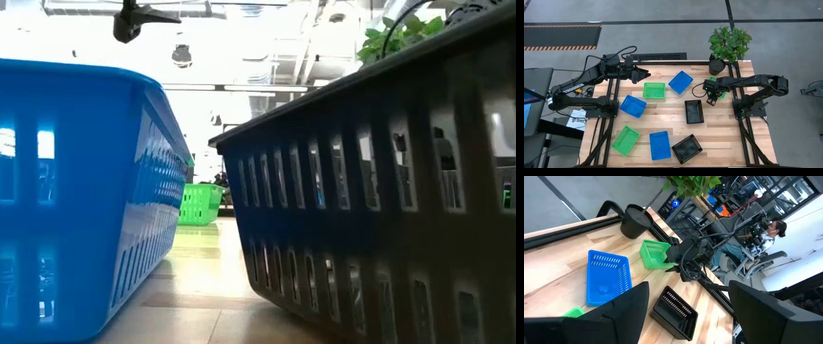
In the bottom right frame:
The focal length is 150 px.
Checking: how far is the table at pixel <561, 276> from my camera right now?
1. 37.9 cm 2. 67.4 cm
1
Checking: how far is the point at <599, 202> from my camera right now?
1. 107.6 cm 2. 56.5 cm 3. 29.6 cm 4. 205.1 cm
4
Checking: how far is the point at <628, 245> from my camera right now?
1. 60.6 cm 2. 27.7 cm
1
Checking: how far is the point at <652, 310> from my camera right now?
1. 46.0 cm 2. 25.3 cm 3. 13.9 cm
1
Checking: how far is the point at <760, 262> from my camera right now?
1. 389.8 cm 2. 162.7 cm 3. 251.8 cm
3
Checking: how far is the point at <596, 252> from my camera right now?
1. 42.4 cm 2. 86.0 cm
1
